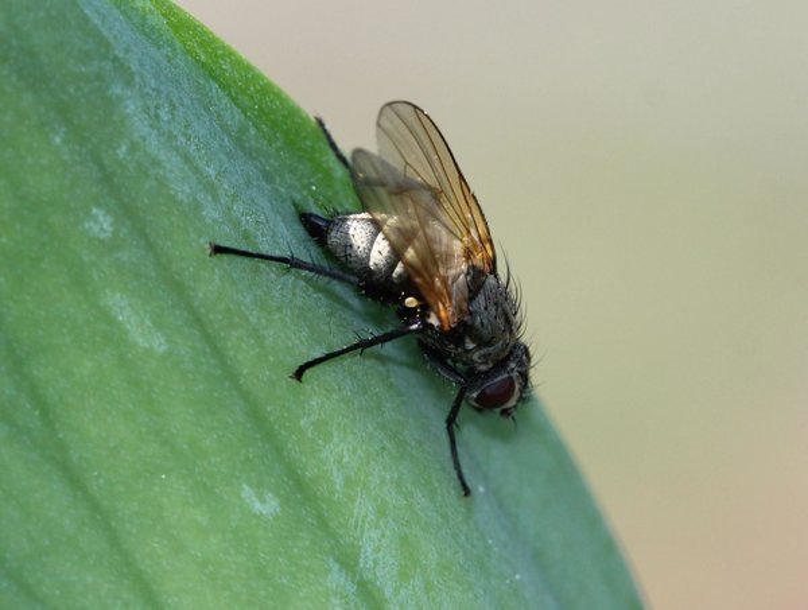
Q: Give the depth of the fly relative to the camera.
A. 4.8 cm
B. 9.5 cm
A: A.
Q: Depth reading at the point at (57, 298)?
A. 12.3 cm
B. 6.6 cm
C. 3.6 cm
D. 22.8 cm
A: C.
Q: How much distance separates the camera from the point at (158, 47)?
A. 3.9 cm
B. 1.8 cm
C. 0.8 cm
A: A.
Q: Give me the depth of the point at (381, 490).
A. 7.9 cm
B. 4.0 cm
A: B.
